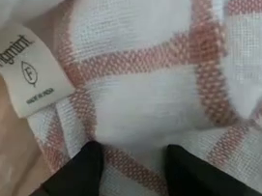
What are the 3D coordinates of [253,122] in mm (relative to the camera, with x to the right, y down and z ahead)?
(42, 9, 112)

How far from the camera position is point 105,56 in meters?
0.10

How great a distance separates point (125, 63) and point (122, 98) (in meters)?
0.01

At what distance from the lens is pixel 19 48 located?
0.10 metres

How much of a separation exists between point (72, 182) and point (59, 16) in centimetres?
5.9

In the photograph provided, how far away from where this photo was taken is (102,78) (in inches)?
4.17

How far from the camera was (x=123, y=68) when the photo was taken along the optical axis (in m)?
0.10

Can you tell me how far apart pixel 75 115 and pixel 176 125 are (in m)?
0.03

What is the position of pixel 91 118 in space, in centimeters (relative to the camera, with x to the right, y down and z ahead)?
(-1.4, 0.7, 10.6)

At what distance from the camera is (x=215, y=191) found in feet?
0.24

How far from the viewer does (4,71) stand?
0.337 feet

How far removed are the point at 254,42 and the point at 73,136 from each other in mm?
68

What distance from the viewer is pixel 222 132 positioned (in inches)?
4.36

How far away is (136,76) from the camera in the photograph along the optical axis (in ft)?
0.34
